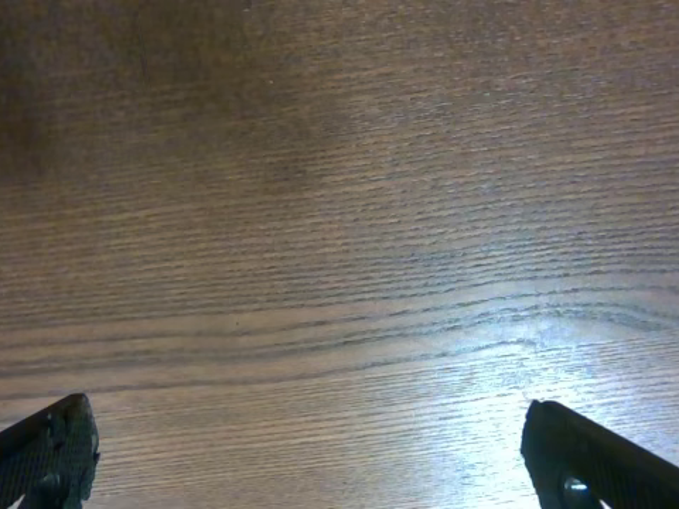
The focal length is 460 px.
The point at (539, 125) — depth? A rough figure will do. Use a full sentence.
Relative to the camera, the point at (539, 125) sits at a depth of 16cm.

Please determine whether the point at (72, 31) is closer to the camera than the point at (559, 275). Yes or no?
Yes.

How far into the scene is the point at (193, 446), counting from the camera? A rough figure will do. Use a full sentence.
From the viewpoint of this photo, the point at (193, 446) is 18cm away.

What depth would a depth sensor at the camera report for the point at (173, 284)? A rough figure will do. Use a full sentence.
From the look of it, the point at (173, 284) is 16cm from the camera.

